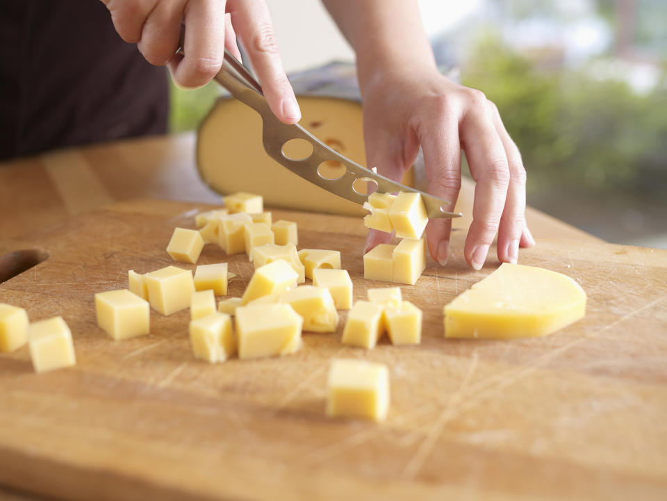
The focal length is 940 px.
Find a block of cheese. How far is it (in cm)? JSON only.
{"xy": [515, 304], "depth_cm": 48.8}
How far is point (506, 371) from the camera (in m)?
0.452
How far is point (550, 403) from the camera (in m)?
0.429
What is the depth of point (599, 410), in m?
0.425
